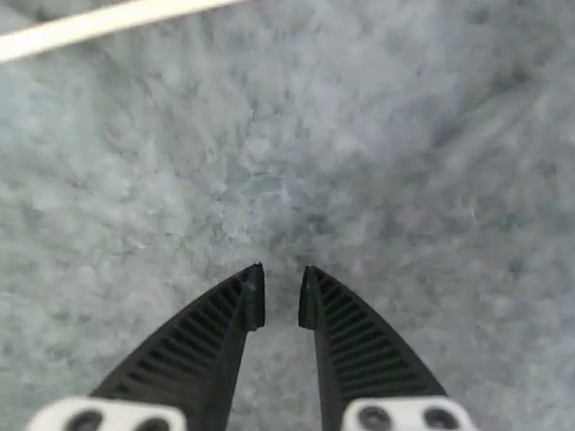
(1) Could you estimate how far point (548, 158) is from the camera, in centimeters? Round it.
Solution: Depth: 12 centimeters.
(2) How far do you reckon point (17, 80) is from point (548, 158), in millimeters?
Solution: It's about 154 millimeters.
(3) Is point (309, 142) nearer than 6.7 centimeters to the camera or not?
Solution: No.
